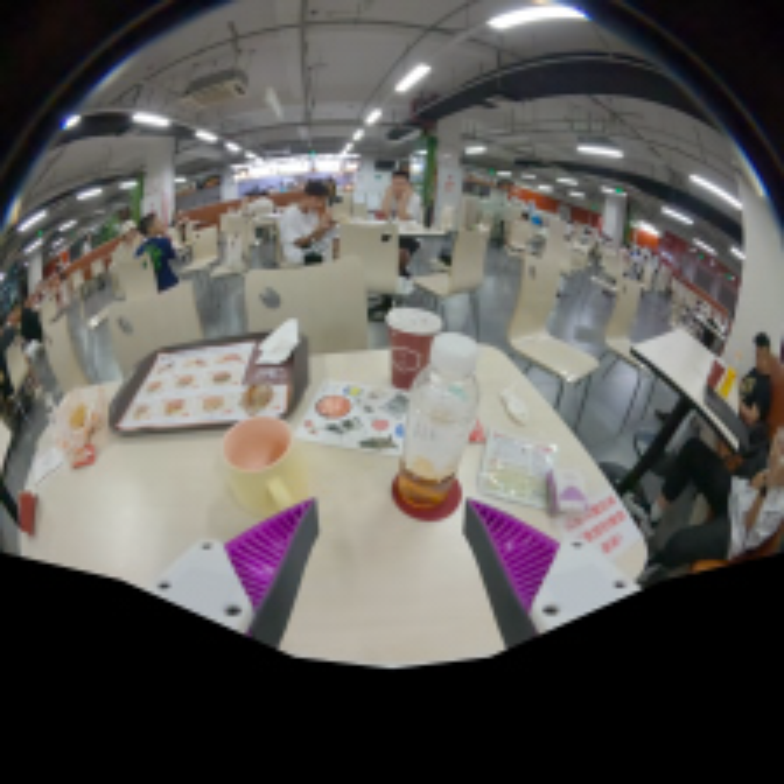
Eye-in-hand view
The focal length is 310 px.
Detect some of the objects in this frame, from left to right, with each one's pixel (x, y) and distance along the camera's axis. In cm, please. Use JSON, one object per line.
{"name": "beige chair", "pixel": [141, 327], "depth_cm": 66.5}
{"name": "beige chair", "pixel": [204, 243], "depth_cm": 272.6}
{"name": "yellow mug", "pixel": [264, 467], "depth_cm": 38.0}
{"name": "brown serving tray", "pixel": [292, 376], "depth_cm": 54.6}
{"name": "beige chair", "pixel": [327, 302], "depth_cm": 83.9}
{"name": "beige chair", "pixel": [376, 246], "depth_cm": 165.8}
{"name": "red paper cup", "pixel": [411, 330], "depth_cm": 46.5}
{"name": "clear plastic bottle", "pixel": [446, 397], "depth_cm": 25.8}
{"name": "red coaster", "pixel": [453, 498], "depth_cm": 36.4}
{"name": "beige chair", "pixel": [467, 271], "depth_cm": 187.4}
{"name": "clear plastic packet", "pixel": [516, 470], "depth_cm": 40.1}
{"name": "beige chair", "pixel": [540, 281], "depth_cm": 134.0}
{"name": "beige chair", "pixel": [628, 302], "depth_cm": 147.9}

